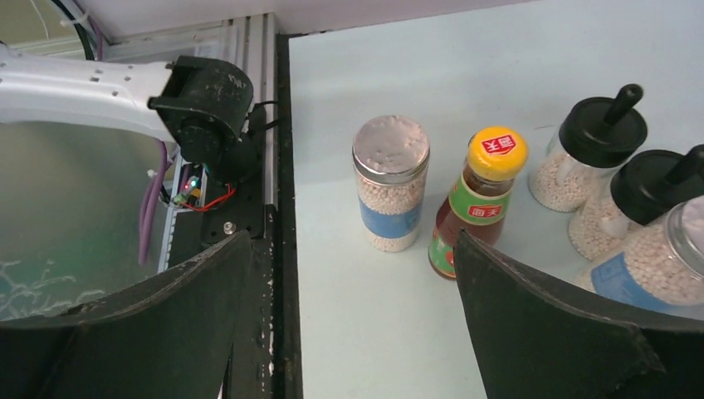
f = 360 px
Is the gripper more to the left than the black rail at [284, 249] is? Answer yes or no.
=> No.
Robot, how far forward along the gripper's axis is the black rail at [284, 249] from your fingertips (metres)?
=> 0.127 metres.
